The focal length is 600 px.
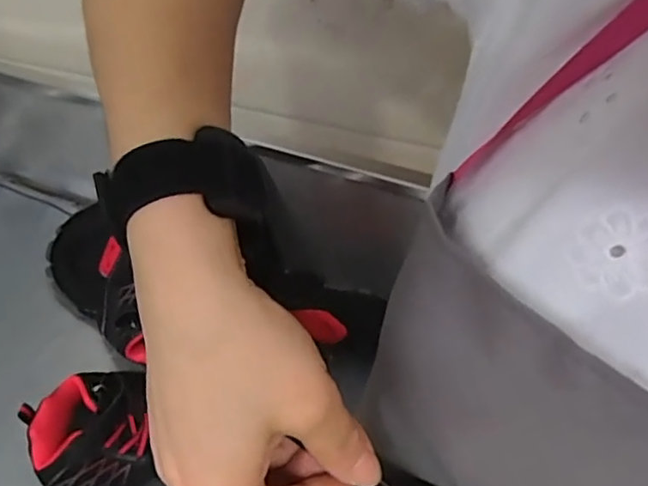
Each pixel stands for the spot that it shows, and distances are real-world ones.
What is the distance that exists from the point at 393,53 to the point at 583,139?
1.197 ft

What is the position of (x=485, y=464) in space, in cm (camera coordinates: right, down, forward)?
(5.1, 7.2, 20.0)

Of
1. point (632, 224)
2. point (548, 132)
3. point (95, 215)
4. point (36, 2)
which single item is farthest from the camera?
point (95, 215)

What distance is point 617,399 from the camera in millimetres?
163

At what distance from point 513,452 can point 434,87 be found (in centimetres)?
40.8

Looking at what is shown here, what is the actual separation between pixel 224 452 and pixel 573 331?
0.112m

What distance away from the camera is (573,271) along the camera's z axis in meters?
0.190

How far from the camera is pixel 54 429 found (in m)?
0.484

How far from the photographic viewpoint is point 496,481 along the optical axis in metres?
0.197

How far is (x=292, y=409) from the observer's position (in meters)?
0.189

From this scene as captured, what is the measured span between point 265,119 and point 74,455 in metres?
0.375

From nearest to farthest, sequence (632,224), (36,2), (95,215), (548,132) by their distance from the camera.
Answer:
(632,224), (548,132), (36,2), (95,215)

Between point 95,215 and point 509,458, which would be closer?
point 509,458

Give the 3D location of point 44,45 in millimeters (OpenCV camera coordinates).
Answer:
(-318, -224, 657)

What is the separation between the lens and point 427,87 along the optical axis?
545 mm

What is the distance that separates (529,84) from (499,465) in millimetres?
123

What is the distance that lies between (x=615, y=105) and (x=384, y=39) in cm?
36.7

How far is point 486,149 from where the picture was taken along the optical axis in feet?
0.757

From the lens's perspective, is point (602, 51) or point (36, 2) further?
point (36, 2)

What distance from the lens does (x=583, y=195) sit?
0.187 meters

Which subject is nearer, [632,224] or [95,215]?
[632,224]

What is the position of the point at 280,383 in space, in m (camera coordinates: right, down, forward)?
(-0.014, 0.044, 0.188)

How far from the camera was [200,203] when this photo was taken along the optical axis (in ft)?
0.647
